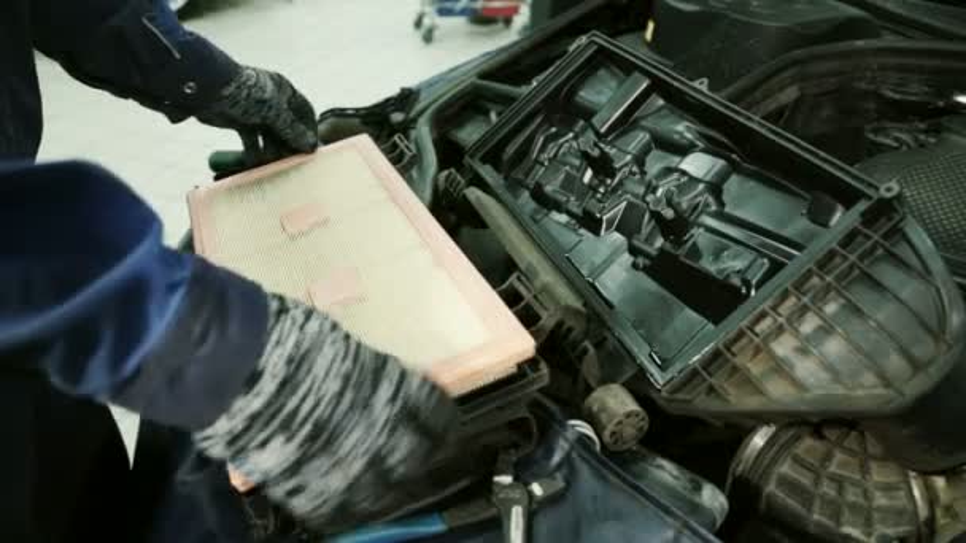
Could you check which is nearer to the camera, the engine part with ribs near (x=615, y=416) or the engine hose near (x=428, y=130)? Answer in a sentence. Looking at the engine part with ribs near (x=615, y=416) and the engine hose near (x=428, y=130), what sits nearer the lens is the engine part with ribs.
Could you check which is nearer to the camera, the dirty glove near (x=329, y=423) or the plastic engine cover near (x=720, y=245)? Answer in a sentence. Looking at the dirty glove near (x=329, y=423) and the plastic engine cover near (x=720, y=245), what sits nearer the lens is the dirty glove.
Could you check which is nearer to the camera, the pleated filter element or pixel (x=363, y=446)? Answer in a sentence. Looking at the pleated filter element and pixel (x=363, y=446), what sits nearer the lens is pixel (x=363, y=446).
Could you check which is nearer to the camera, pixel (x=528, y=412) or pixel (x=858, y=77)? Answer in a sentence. Looking at pixel (x=528, y=412) and pixel (x=858, y=77), what sits nearer the lens is pixel (x=528, y=412).
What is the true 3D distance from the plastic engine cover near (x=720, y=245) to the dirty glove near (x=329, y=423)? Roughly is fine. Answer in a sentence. The vector from the plastic engine cover near (x=720, y=245) to the dirty glove near (x=329, y=423) has a length of 38 cm.
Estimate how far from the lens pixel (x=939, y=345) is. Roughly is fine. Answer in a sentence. Pixel (x=939, y=345) appears at a camera distance of 66 cm.
